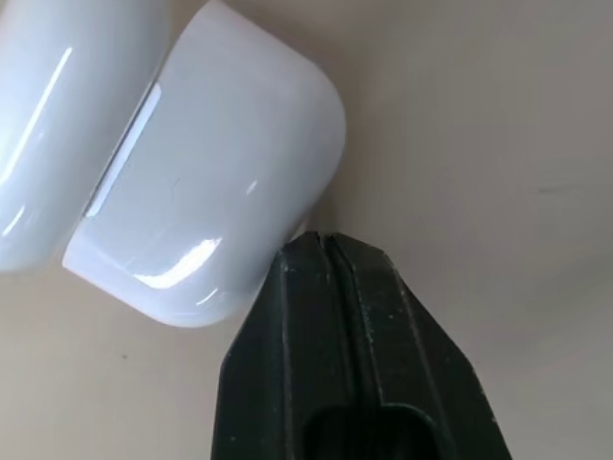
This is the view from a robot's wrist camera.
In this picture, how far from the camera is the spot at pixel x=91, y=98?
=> 72 millimeters
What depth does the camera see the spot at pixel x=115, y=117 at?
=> 77 millimeters
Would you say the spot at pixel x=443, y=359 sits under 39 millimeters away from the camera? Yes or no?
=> No
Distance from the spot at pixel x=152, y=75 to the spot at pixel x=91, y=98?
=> 10 millimeters
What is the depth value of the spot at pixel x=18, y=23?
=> 70 millimeters
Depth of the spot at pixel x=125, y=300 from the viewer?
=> 87 millimeters
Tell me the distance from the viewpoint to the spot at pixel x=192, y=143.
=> 80 millimeters
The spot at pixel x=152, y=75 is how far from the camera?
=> 78 millimeters
